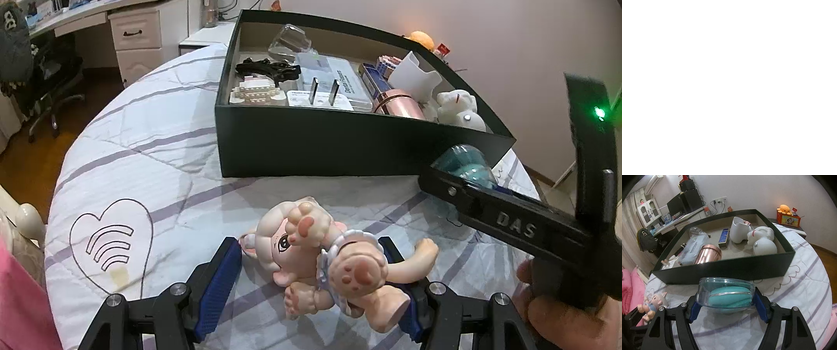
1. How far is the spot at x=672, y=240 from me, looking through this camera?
roughly 20.7 centimeters
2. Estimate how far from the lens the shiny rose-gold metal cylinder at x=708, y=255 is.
roughly 13.2 centimeters
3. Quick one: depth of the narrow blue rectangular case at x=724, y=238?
roughly 19.4 centimeters
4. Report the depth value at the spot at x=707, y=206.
roughly 104.9 centimeters
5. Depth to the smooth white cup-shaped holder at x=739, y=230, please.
roughly 15.9 centimeters
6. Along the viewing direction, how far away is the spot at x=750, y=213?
roughly 22.9 centimeters
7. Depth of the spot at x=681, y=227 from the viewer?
roughly 91.9 centimeters
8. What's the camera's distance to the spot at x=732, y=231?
roughly 17.6 centimeters
